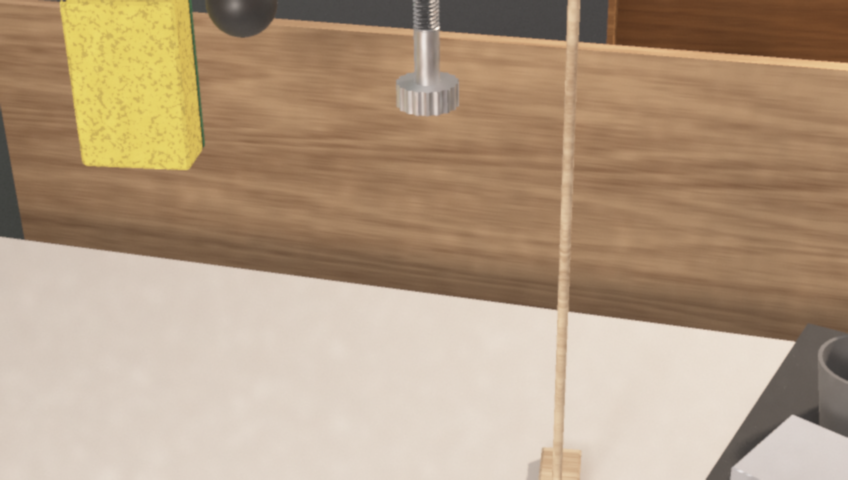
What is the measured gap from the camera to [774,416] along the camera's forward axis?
3.430 feet

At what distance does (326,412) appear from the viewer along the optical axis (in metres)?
1.06

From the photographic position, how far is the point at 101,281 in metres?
1.26

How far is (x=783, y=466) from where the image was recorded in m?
0.87

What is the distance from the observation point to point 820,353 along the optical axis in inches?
38.20

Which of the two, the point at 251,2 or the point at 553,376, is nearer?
the point at 251,2

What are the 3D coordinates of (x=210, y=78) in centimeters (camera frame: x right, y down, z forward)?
(-23.6, -17.9, 145.5)

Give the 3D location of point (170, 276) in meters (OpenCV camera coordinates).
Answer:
(-0.245, 0.035, 1.270)

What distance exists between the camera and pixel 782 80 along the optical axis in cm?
127.3

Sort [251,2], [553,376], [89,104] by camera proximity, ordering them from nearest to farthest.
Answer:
[251,2]
[89,104]
[553,376]

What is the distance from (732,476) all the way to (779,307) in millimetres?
542

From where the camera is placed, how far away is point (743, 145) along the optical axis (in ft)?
4.31

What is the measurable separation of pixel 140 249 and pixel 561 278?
0.87m

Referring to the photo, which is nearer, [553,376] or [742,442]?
[742,442]

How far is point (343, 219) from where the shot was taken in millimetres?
1489

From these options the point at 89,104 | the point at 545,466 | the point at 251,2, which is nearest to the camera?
the point at 251,2

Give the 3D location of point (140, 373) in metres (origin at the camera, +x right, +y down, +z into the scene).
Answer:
(-0.241, 0.114, 1.120)

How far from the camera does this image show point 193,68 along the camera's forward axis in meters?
0.84

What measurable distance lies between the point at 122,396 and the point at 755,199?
658 millimetres

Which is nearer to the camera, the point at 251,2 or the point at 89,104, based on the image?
the point at 251,2

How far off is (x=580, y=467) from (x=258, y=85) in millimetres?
642

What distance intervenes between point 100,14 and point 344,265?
29.27 inches

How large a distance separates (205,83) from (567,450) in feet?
2.20
